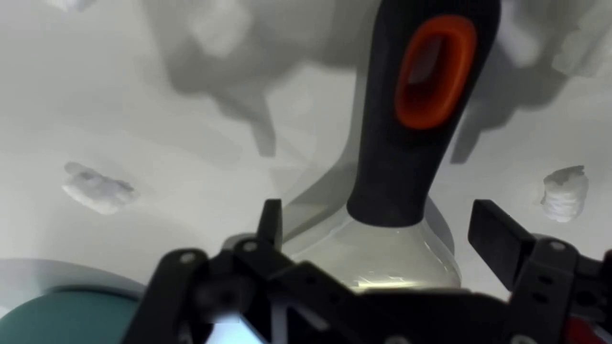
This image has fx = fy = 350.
Query: Please compute the straight-line distance between the black handle @ (x=399, y=163) and pixel (x=41, y=82). Reply in plain English.
Result: ~15.3 cm
Query: Which is at a greater distance from the camera, pixel (x=519, y=174) or the black handle @ (x=399, y=163)? Reply in plain English.
Result: Pixel (x=519, y=174) is deeper.
Query: Compare pixel (x=41, y=82) with pixel (x=21, y=215): which one is closer to the camera? Reply in plain English.
Result: Should be pixel (x=41, y=82).
Query: As seen in the photo, which lies farther from the camera: pixel (x=523, y=196) or pixel (x=137, y=227)? Reply in plain English.
Result: The more distant is pixel (x=137, y=227).
Query: Could you estimate how far pixel (x=250, y=113) is from the camera? Reply in plain English.
Result: Pixel (x=250, y=113) sits about 15.8 cm away.
Query: Determine the distance from pixel (x=98, y=280) to pixel (x=519, y=174). Reply in plain English.
Result: About 32.0 cm, straight-line.
Query: camera to pixel (x=98, y=280) distance pls
Reply in plain English.
Result: The depth is 29.6 cm.
